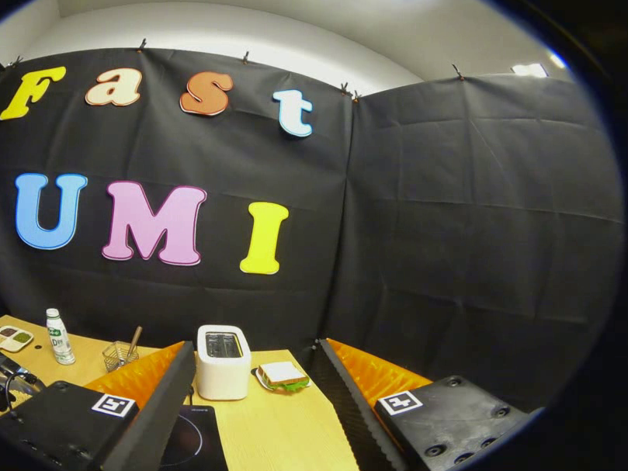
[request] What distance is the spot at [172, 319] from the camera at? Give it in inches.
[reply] The depth is 31.3 inches.
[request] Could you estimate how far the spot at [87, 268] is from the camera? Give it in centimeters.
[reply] That's 62.5 centimeters.
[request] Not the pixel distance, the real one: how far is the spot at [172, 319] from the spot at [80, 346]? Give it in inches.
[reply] Roughly 15.4 inches in a straight line.
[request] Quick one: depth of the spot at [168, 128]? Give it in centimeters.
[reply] 77.4 centimeters.
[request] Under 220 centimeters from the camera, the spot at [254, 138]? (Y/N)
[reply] Y
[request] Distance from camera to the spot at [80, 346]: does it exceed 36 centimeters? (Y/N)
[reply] Y
